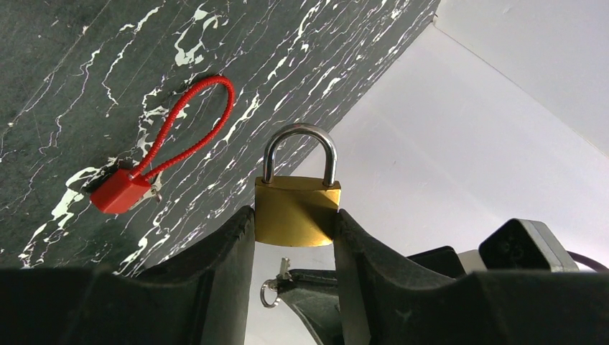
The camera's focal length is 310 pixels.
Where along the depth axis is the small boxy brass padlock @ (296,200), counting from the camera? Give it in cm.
The camera is 13.3 centimeters from the small boxy brass padlock @ (296,200).
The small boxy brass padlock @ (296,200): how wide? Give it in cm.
Best guess: 3.6 centimeters.
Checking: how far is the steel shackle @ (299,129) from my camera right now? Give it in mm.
Looks like 121 millimeters.
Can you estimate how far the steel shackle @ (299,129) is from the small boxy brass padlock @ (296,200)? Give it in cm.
Approximately 3.1 centimeters.
